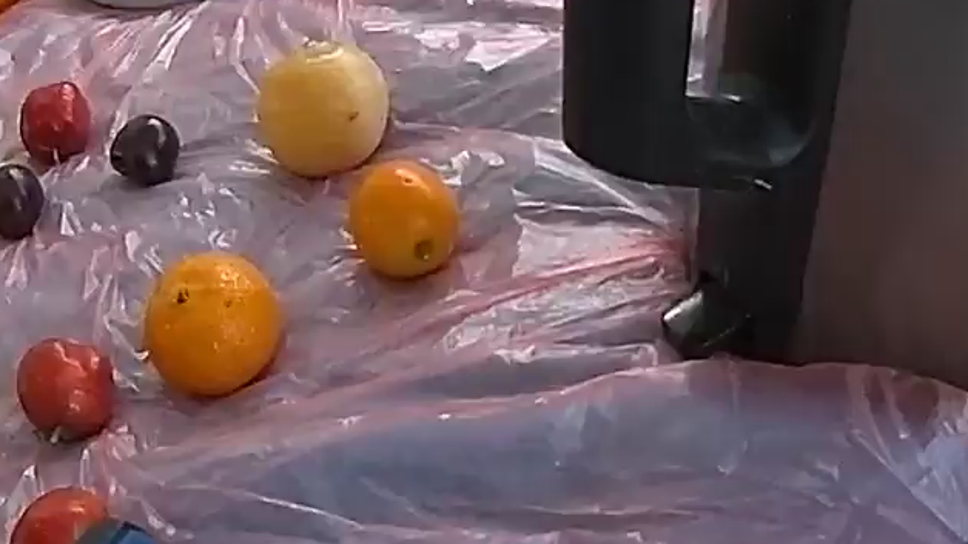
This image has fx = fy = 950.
Could you tell me the width of the yellow fruit near <321, 100>? [inches] Roughly is fine. Tell me briefly. Somewhere near 2 inches.
Give an estimate of the distance between the yellow fruit near <321, 100> and the red apple near <63, 379>. [inches] Roughly is fine. Tell me briefly. The distance is about 5 inches.
